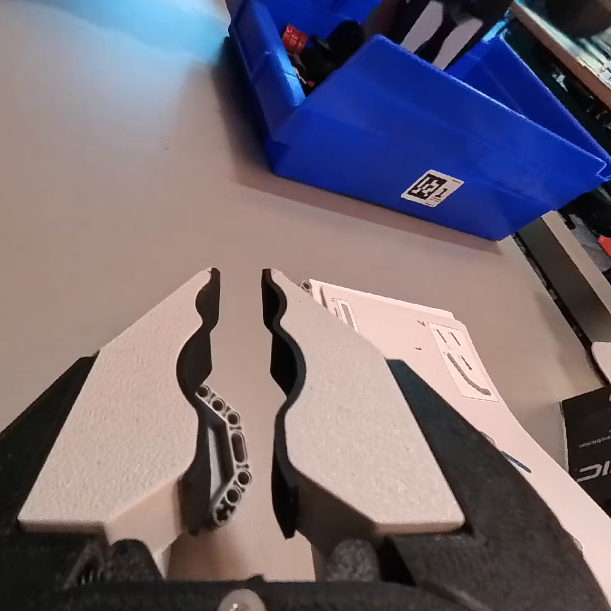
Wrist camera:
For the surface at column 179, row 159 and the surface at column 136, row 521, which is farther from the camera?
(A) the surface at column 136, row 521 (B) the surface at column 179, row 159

B

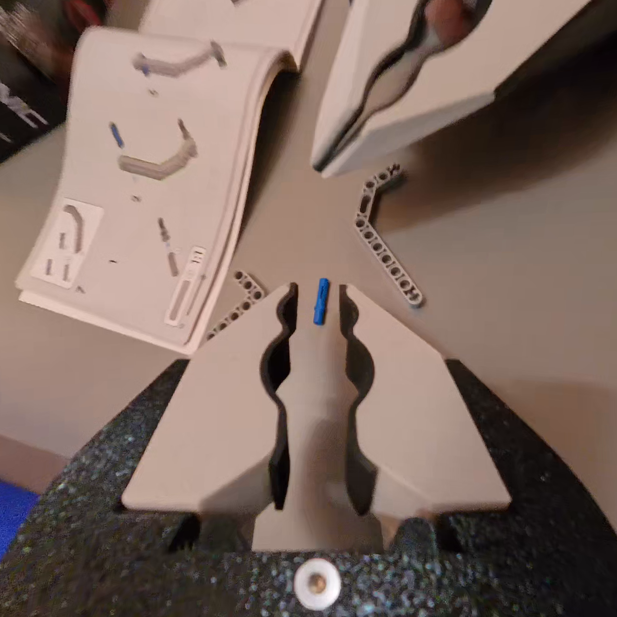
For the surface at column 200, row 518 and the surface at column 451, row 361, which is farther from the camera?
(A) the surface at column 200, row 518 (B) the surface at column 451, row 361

B

